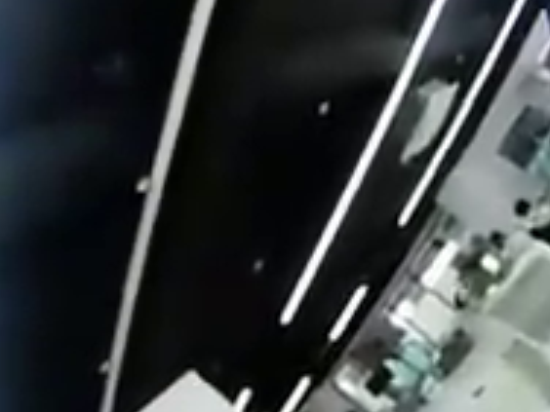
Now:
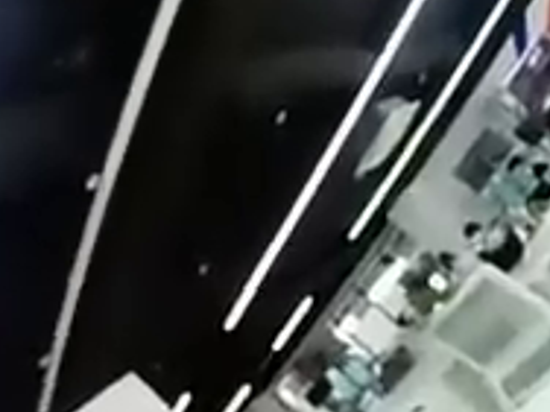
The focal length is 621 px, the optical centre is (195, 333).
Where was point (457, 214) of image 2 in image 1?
[506, 193]
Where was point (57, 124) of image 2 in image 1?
[102, 131]
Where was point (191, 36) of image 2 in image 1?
[227, 35]
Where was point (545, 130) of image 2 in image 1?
out of view
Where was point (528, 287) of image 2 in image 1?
out of view
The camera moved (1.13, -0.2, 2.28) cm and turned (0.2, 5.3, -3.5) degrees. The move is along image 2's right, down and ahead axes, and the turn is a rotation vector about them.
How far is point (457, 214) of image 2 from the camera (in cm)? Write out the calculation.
Match in image 1: (506, 193)
Lens distortion: too large to triangulate
Depth by eye: about 487.9 cm
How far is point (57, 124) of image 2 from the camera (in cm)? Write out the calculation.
Match in image 1: (102, 131)
Lens distortion: too large to triangulate
Depth by eye: about 286.0 cm
